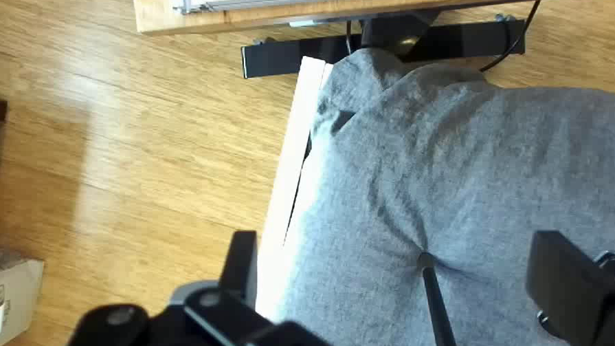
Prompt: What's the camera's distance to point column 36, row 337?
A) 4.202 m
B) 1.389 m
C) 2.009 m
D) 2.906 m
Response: B

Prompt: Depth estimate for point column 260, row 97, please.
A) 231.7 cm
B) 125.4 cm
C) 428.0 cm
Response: B

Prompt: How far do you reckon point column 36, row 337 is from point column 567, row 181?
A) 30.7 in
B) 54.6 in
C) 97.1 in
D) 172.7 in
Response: B

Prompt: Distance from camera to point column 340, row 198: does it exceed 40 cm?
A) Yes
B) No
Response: A

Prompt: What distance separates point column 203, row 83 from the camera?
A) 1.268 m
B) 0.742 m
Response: A

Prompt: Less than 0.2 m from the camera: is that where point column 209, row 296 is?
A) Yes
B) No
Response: A

